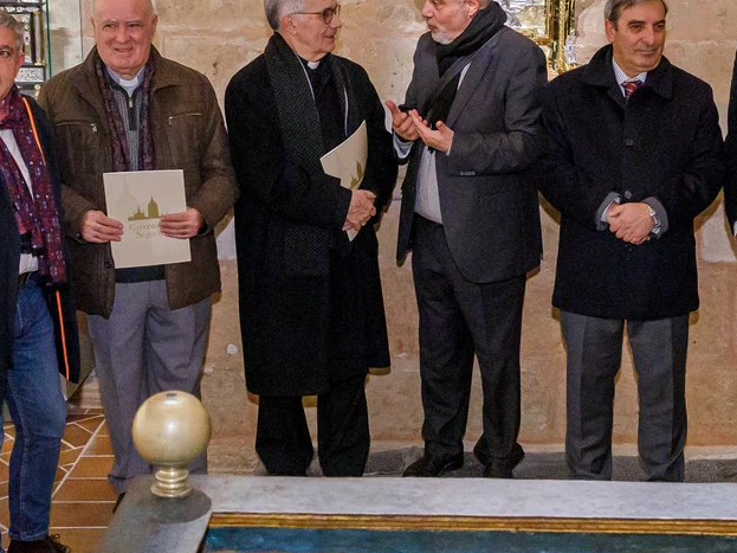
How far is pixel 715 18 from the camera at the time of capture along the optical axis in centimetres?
565

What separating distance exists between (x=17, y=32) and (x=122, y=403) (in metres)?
1.31

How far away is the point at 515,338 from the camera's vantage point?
5.08 m

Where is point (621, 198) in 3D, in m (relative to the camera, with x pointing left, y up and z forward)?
(-0.85, 0.26, 4.62)

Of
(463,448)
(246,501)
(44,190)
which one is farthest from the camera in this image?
(463,448)

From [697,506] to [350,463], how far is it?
10.7 feet

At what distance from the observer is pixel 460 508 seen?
6.54 ft

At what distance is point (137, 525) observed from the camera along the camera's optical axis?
77.6 inches

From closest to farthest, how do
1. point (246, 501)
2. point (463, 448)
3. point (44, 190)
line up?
point (246, 501)
point (44, 190)
point (463, 448)

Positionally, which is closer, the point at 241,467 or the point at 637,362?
the point at 637,362

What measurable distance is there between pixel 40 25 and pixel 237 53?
785 mm

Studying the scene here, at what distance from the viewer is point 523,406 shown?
616cm

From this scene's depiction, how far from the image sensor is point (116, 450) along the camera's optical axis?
5001mm

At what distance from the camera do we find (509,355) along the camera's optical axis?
16.6 feet

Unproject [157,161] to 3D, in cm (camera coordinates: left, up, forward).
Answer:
(69, 38, 469)

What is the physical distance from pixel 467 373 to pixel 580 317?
2.03 ft

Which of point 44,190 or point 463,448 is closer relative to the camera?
point 44,190

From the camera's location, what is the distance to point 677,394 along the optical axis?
15.8ft

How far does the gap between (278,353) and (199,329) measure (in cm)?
29

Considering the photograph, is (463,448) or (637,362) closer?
(637,362)

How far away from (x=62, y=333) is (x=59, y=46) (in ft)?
5.52

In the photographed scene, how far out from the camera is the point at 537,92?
4766 millimetres

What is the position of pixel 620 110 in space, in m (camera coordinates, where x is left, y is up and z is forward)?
(-0.85, 0.56, 4.62)
